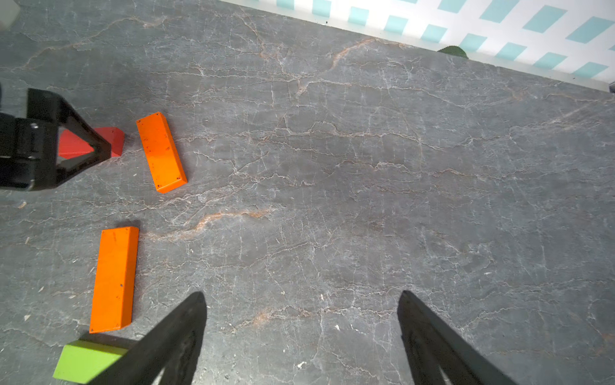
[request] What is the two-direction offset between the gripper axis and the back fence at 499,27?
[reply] 11.2 inches to the right / 5.6 inches up
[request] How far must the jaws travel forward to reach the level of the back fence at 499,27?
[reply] 12.4 inches
